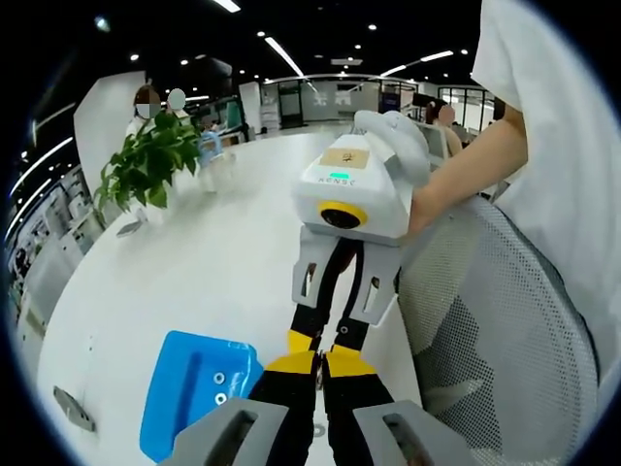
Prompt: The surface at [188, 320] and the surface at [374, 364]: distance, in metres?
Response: About 0.268 m, straight-line.

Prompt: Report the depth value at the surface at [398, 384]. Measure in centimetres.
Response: Looks like 18.1 cm.

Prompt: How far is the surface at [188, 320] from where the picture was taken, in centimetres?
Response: The surface at [188, 320] sits about 25.2 cm away.

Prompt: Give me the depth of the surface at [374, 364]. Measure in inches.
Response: I'd estimate 8.0 in.

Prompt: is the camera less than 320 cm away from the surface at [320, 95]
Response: no

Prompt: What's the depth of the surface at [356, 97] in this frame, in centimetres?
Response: Close to 439.1 cm.

